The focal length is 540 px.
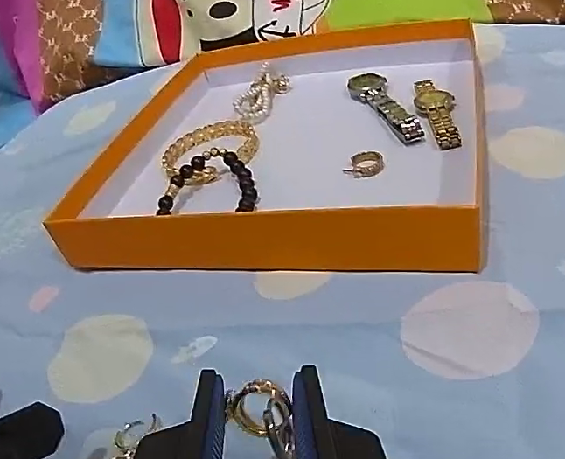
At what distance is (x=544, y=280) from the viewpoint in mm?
186

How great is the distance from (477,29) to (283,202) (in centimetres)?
22.7

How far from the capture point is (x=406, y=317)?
0.631 feet

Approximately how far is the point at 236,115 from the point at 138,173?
0.08 m

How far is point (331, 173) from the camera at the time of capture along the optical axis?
0.911 ft

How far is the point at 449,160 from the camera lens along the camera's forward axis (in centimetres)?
25.9

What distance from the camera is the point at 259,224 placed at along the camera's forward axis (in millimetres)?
214

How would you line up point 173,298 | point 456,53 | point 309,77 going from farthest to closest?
point 309,77, point 456,53, point 173,298

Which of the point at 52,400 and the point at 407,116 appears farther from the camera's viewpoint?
the point at 407,116

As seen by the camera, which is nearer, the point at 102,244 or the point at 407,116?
the point at 102,244

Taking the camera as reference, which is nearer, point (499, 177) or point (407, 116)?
point (499, 177)

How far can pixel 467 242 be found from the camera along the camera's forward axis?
19.0 centimetres

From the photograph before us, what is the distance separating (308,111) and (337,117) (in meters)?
0.03

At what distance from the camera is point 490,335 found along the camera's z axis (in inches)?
6.89

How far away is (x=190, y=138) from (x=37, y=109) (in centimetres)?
41.3

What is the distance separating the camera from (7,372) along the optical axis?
0.23m

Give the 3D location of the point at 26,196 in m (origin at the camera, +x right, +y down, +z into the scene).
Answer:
(-0.189, -0.026, 0.370)

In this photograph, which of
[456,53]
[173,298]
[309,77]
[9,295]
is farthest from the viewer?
[309,77]

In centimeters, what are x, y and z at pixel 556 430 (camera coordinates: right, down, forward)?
(8.3, 5.9, 14.0)

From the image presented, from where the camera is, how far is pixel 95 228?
0.24 meters

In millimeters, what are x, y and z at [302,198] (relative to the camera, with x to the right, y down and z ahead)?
(10, -15, 268)

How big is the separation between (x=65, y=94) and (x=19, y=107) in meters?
0.09

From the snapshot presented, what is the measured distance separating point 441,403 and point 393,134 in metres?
0.17
